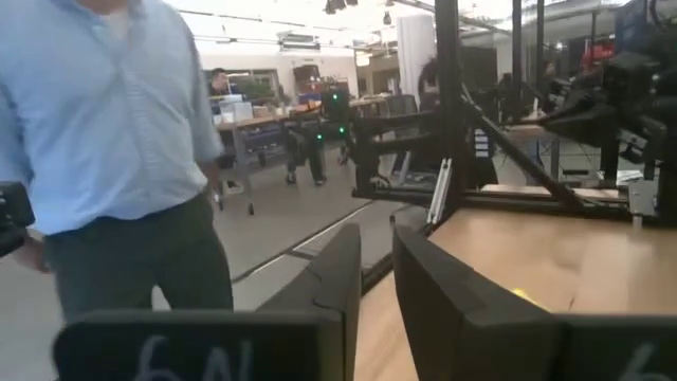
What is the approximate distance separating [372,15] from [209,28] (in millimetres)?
2480

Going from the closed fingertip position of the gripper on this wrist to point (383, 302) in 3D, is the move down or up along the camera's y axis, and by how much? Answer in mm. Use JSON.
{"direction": "down", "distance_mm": 133}

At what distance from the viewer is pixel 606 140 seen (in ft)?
1.60

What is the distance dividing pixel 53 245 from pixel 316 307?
818mm

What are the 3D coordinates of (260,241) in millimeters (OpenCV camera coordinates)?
(-676, 455, 3007)

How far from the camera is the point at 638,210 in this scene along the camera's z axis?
0.58 m

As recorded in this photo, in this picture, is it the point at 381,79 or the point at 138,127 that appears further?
the point at 381,79

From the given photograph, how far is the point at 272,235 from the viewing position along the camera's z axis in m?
3.11

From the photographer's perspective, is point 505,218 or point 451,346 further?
point 505,218

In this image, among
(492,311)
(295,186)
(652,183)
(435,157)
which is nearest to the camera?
(492,311)

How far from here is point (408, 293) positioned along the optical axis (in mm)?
88

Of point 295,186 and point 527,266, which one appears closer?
point 527,266

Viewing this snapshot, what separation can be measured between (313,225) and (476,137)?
8.360 ft

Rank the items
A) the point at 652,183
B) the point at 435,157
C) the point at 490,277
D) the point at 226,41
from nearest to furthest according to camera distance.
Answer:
the point at 490,277 < the point at 652,183 < the point at 435,157 < the point at 226,41

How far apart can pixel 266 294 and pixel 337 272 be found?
2256 millimetres

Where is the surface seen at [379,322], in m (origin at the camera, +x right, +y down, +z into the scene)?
(0.050, 0.163, 0.424)

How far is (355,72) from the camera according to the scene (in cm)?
559.1

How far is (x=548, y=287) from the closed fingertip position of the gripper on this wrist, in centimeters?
43.9

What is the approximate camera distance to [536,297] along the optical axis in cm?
42.8

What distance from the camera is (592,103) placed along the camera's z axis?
1.605 feet

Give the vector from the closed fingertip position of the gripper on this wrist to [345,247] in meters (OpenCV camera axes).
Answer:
(-0.009, -0.004, -0.019)

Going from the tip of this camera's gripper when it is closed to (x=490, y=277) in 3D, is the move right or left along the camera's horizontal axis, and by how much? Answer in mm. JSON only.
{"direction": "right", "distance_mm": 203}

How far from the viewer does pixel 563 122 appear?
1.622ft

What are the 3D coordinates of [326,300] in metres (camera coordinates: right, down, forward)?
(-0.002, 0.021, 0.064)

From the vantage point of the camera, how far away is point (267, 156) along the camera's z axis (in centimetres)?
464.5

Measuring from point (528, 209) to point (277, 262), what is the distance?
2.14m

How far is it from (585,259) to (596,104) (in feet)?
0.74
